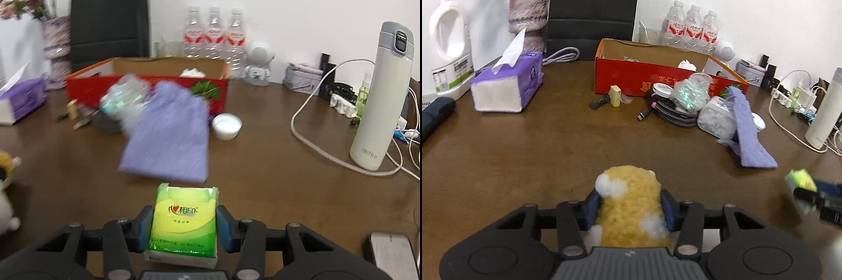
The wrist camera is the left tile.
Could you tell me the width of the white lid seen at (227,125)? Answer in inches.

1.7 inches, roughly.

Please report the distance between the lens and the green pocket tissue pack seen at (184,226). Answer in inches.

The depth is 4.8 inches.

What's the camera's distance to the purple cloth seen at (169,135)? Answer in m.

The depth is 0.273 meters.

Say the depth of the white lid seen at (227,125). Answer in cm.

Roughly 31.4 centimeters from the viewpoint.

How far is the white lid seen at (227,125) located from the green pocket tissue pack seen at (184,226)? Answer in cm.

Around 21.9 centimeters, point to point.

